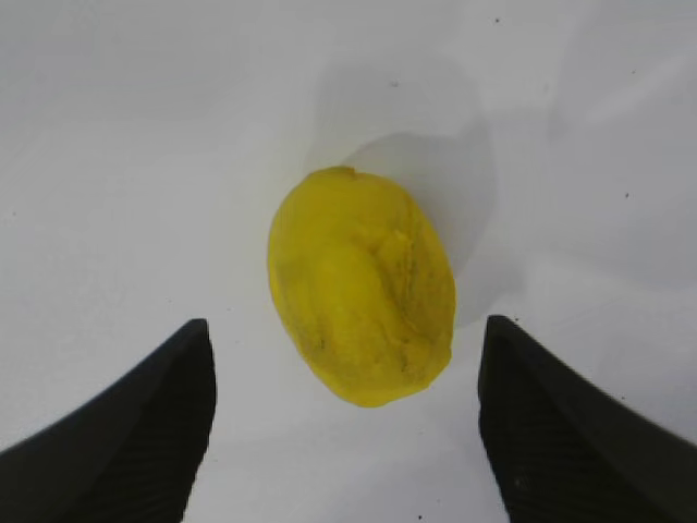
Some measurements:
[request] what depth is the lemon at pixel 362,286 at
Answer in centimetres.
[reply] I'd estimate 14.5 cm.
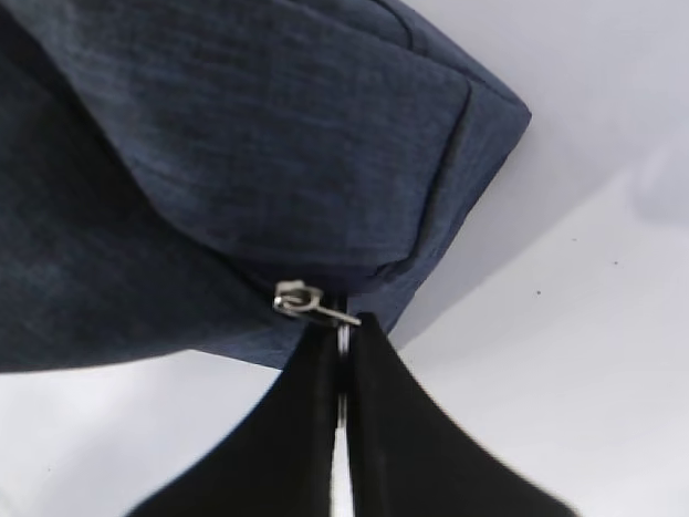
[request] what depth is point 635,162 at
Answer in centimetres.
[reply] I'd estimate 20.1 cm.
